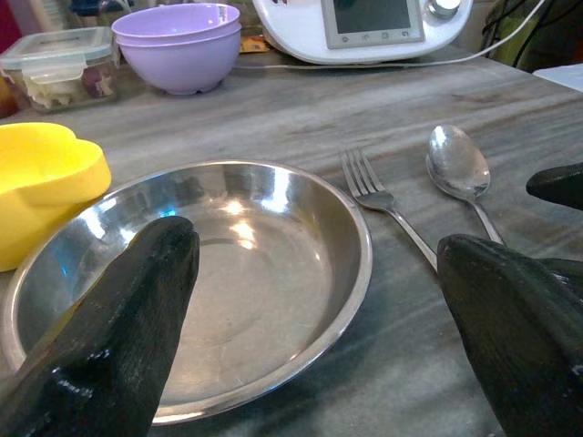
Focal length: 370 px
point column 314, row 347 distance from viewpoint: 13 cm
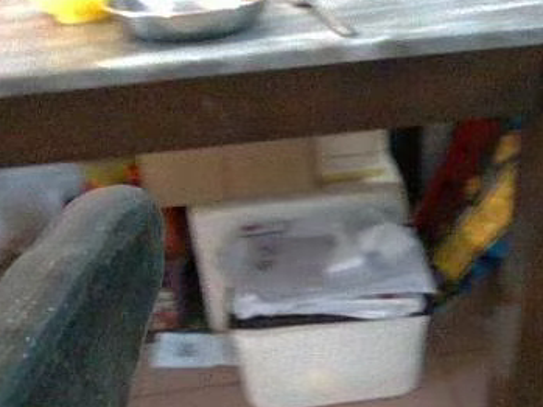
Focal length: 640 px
point column 304, row 36 distance from viewpoint: 54 cm
